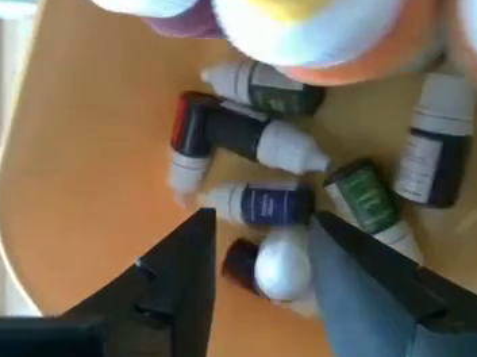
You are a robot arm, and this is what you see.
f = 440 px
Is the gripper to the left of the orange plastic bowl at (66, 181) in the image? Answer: No
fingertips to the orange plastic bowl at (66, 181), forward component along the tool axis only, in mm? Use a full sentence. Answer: For the fingertips to be even with the orange plastic bowl at (66, 181), the arm must advance 52 mm.
